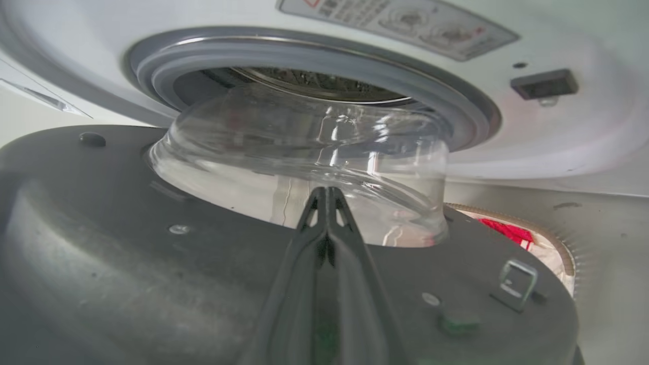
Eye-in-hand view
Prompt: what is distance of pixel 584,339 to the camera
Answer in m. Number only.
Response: 0.401

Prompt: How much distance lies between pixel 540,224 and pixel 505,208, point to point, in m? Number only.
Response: 0.083

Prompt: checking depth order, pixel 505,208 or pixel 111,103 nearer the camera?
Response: pixel 111,103

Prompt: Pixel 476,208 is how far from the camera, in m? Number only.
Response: 0.463

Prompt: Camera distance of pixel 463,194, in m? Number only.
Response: 0.484

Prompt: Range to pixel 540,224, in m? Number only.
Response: 0.467

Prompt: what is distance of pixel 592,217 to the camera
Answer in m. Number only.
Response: 0.418

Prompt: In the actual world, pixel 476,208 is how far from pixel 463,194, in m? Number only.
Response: 0.035

